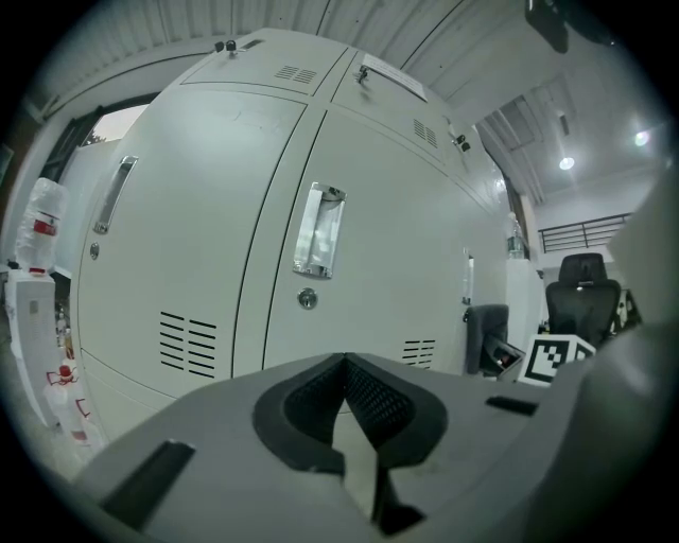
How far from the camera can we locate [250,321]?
0.141 meters

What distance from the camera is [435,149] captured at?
0.268m

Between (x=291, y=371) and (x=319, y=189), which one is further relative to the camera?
(x=319, y=189)

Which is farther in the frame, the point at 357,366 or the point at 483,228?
the point at 483,228

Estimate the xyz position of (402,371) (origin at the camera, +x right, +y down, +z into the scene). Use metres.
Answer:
(0.035, 0.056, 0.079)

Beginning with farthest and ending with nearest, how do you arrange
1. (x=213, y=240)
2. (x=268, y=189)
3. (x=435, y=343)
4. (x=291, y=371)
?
(x=435, y=343) > (x=268, y=189) > (x=213, y=240) > (x=291, y=371)

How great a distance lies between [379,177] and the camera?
0.205 metres

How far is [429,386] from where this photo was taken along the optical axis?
6.1cm

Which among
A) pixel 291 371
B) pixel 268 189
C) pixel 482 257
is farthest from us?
pixel 482 257

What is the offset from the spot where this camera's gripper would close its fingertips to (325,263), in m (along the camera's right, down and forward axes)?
(-0.025, -0.063, 0.061)

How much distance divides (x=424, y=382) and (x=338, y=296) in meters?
0.121

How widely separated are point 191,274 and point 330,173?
0.627ft

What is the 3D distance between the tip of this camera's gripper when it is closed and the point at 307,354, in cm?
7.3

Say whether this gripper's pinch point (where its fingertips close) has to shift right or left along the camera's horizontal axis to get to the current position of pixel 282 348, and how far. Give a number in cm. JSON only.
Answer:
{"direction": "left", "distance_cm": 6.8}

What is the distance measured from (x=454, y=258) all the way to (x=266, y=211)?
0.988 ft

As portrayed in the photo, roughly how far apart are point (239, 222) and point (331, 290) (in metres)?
0.120

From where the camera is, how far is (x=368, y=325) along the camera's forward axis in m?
0.184

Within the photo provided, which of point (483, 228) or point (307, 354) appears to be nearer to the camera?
point (307, 354)

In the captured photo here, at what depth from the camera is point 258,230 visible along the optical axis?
14.9 cm

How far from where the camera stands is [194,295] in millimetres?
123

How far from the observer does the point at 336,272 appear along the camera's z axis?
175mm

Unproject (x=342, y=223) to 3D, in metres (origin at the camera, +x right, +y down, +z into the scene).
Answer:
(0.001, -0.057, 0.181)

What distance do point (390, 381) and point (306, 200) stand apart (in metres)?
0.178

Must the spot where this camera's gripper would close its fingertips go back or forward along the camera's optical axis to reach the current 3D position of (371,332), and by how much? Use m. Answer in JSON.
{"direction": "forward", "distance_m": 0.075}

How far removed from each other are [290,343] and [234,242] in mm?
116

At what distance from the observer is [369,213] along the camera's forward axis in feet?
0.637

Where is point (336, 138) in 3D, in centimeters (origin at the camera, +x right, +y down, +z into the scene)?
(-0.6, -18.9, 18.6)
